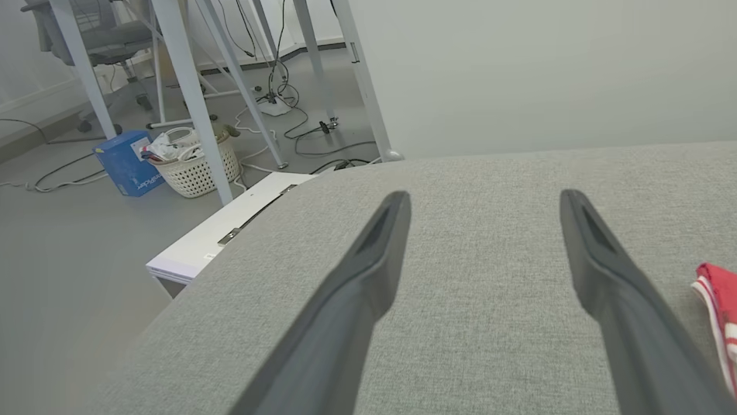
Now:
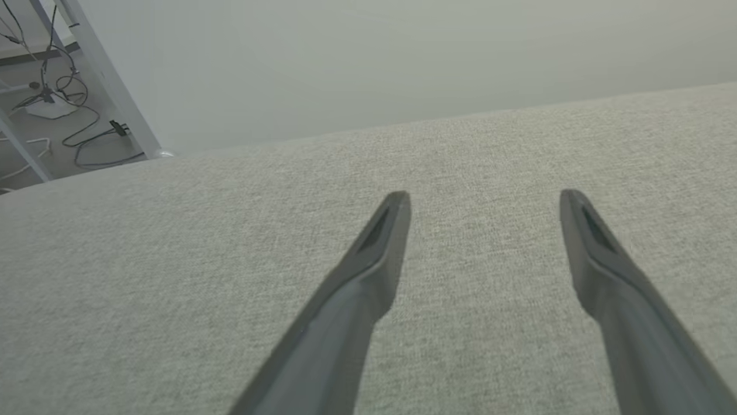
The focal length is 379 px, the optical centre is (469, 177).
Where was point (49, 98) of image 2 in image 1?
[273, 100]
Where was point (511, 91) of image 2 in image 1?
[669, 125]
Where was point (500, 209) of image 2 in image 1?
[682, 211]
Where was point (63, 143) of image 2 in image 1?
[285, 135]
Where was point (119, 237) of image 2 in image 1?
[447, 203]
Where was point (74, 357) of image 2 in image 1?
[458, 255]
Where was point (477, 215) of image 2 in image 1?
[667, 213]
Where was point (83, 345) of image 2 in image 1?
[459, 251]
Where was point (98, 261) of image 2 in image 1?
[442, 213]
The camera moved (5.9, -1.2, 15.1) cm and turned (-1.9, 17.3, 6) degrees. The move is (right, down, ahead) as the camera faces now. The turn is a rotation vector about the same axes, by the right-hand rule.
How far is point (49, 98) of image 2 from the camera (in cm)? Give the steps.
Same point in image 1: (273, 100)
Lens distortion: too large to triangulate
Depth ~ 143.3 cm
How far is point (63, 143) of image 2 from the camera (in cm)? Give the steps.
Same point in image 1: (285, 135)
Lens distortion: too large to triangulate
Depth ~ 119.2 cm
